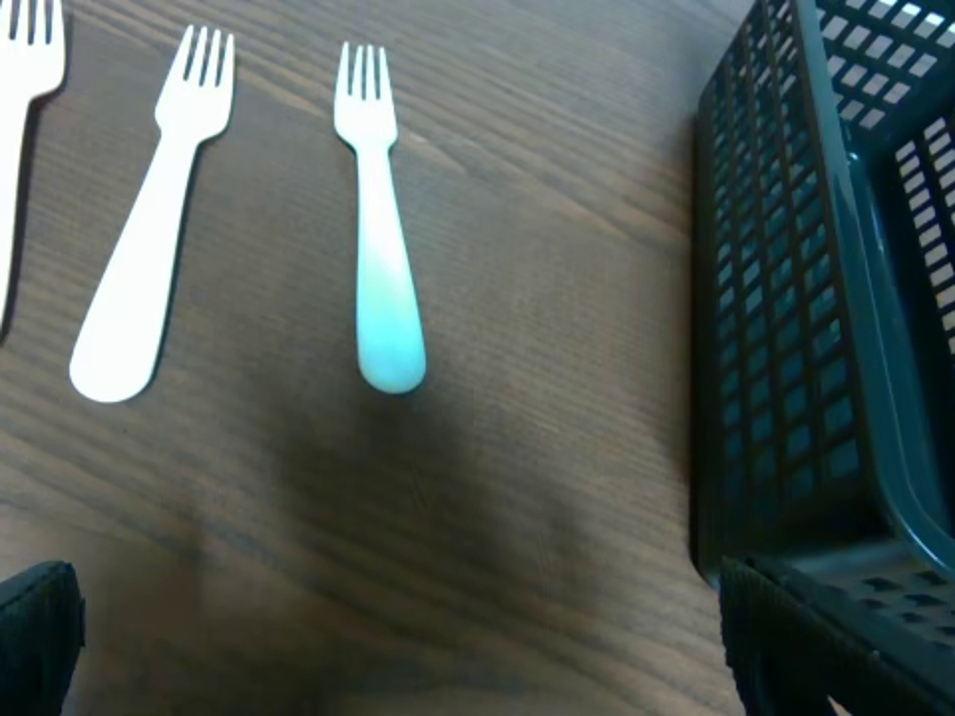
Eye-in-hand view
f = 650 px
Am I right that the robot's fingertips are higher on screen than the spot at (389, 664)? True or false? true
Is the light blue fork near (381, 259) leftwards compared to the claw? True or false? true
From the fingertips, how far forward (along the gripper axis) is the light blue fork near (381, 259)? 6.2 in
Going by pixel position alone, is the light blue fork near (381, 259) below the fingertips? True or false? false
